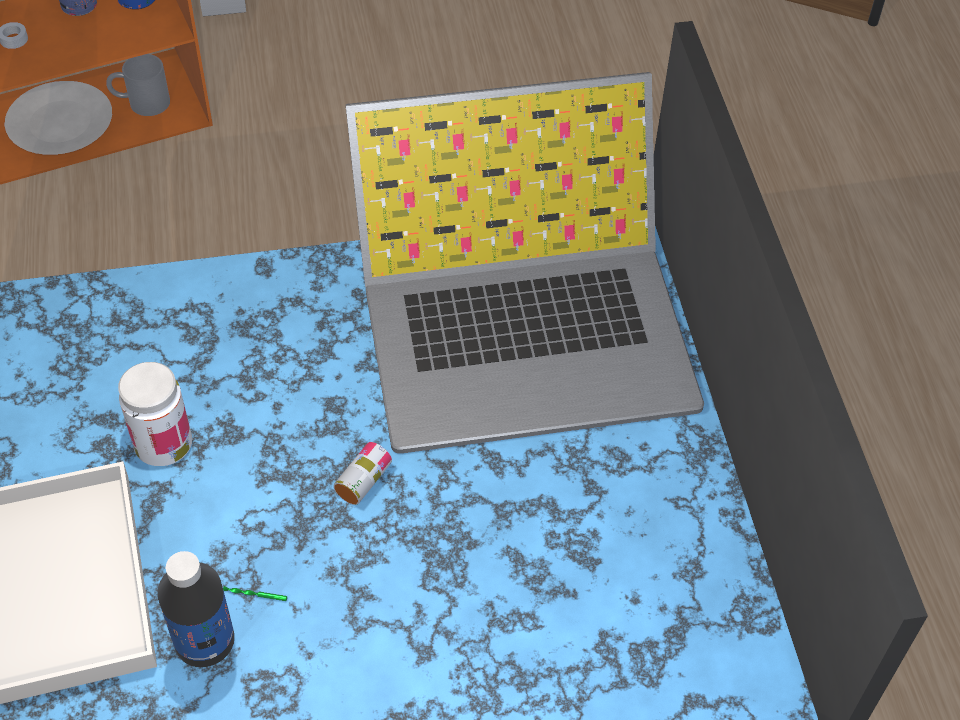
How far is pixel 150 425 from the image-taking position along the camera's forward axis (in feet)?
4.85

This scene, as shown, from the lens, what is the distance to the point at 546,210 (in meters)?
1.69

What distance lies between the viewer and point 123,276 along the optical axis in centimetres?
170.4

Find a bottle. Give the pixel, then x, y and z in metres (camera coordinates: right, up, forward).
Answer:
(195,611), at (-0.260, -0.229, 1.326)

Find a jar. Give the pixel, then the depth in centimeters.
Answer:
(155, 413), 147.1 centimeters

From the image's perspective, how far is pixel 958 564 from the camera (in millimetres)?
2271

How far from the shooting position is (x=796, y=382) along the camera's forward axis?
52.28 inches

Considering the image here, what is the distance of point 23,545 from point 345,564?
329 mm

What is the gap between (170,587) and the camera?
1.32 m

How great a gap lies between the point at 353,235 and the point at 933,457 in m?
1.09

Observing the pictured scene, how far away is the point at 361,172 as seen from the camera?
163.3 centimetres

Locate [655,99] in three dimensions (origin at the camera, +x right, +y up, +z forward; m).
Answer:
(0.349, 0.518, 2.891)

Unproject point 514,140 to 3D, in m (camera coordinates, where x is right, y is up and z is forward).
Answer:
(0.039, 0.249, 1.647)

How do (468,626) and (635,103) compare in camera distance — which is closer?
(468,626)

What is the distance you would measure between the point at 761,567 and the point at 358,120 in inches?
25.57

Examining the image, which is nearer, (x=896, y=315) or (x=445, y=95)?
(x=445, y=95)

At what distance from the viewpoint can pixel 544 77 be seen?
9.593 ft

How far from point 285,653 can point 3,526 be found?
0.33 m

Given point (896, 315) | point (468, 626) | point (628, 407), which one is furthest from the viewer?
point (896, 315)
